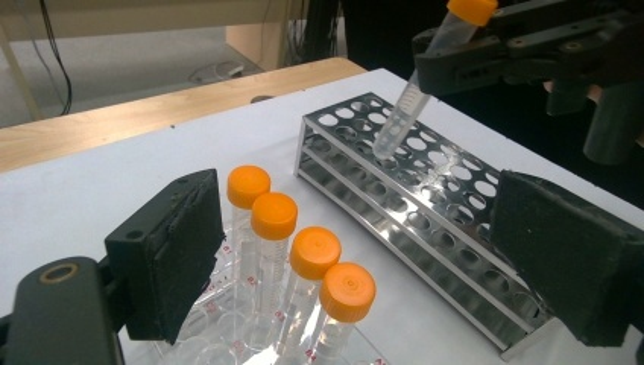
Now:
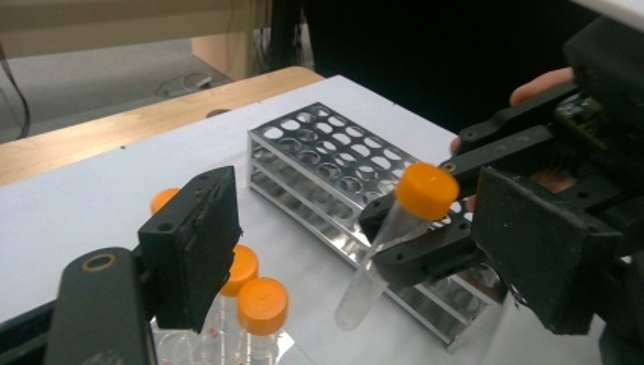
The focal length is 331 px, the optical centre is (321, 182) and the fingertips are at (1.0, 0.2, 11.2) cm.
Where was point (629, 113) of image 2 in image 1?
out of view
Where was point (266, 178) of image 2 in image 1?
[316, 166]
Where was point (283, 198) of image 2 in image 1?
[330, 187]
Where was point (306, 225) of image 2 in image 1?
[354, 216]
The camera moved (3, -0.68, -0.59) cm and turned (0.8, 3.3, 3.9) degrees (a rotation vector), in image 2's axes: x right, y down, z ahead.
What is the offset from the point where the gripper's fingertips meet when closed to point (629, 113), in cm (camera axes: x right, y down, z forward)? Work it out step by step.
In image 1: out of view, so can't triangulate
Depth by eye ≈ 12.1 cm
Right of the camera ≈ 11.4 cm
Down from the camera ≈ -2.6 cm
From the fingertips = (right, down, depth) - fingertips = (11.4, -2.6, 12.1) - (1.0, 0.2, 11.2) = (10.4, -2.8, 0.9) cm
Is that point where the fingertips would close? no
